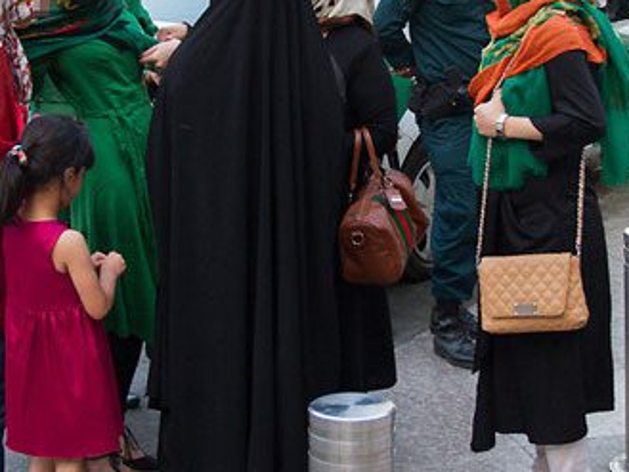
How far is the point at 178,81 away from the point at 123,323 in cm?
112

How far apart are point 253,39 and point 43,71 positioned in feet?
3.91

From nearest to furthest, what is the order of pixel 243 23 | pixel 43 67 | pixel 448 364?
pixel 243 23 → pixel 43 67 → pixel 448 364

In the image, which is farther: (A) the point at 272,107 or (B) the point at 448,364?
(B) the point at 448,364

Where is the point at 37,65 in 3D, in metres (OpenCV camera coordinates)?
(-0.90, -0.55, 4.79)

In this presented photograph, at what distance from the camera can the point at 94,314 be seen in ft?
13.3

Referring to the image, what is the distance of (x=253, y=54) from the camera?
12.8ft

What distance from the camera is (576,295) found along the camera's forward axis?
12.8ft

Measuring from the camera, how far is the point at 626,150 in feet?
13.6

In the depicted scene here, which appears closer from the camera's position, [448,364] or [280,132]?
[280,132]

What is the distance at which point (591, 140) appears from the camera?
3.99 metres

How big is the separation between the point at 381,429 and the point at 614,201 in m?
5.71

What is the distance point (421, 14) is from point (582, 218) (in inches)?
94.8

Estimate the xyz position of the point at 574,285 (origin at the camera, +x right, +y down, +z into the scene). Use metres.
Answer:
(0.69, 0.13, 3.91)

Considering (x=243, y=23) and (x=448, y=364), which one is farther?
(x=448, y=364)

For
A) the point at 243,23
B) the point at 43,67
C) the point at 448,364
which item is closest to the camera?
the point at 243,23

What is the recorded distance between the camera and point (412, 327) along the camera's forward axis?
21.6 ft

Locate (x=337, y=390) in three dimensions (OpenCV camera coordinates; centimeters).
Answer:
(7, 44, 420)

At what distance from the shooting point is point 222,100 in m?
3.93

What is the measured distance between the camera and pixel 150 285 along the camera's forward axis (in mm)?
4875

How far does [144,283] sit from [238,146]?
1.07 metres

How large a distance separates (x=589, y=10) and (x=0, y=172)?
1669mm

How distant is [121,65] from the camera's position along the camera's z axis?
488cm
